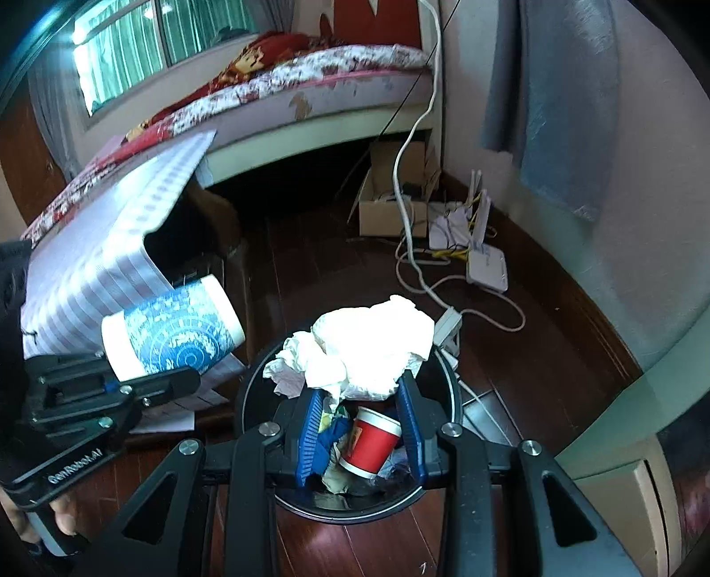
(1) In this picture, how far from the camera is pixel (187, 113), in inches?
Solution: 19.2 inches
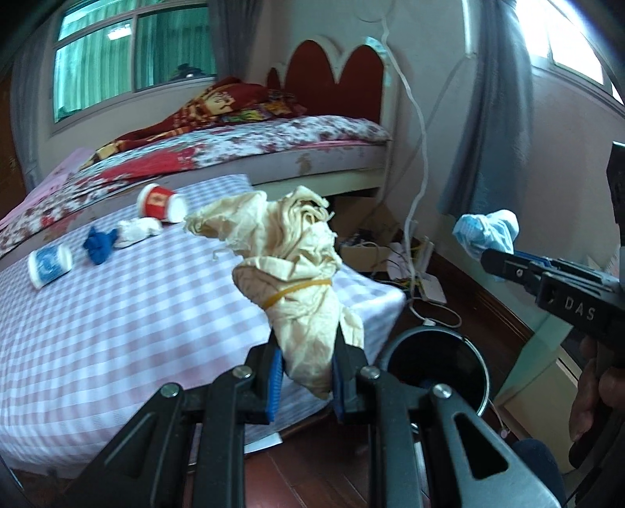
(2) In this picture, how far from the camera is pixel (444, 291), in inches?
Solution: 34.1 inches
